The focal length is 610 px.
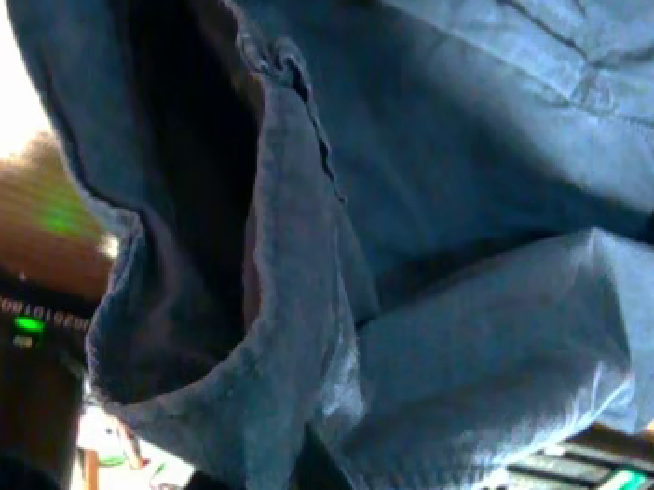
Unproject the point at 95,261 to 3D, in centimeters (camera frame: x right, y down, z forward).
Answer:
(-10.1, 0.7, 25.6)

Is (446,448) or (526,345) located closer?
(446,448)

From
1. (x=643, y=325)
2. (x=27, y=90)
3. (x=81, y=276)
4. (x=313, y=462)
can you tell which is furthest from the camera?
(x=643, y=325)

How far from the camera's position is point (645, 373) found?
0.342m

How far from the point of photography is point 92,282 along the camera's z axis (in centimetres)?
26.1

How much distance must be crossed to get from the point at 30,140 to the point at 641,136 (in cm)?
24.6

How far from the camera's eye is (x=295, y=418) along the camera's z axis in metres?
0.086

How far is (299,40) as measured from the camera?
8.26 inches

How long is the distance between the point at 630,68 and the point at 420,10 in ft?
0.293

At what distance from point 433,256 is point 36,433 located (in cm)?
18.0

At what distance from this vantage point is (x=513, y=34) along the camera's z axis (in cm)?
22.3

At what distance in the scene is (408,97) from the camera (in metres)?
0.235

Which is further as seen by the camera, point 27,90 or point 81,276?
point 81,276

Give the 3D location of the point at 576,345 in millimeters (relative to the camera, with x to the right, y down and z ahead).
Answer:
(116, 47, 297)

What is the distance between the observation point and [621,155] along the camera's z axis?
0.266m

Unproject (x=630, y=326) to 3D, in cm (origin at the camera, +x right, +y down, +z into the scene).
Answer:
(15.2, 4.1, 32.0)

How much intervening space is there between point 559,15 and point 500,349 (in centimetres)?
13.8

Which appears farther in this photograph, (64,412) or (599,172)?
(599,172)

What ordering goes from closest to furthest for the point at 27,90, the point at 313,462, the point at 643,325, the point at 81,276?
the point at 313,462, the point at 27,90, the point at 81,276, the point at 643,325

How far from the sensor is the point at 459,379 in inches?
10.32

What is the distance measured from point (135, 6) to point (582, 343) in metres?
0.247

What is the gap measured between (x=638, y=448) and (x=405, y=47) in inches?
12.77

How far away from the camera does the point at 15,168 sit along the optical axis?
22.4 cm
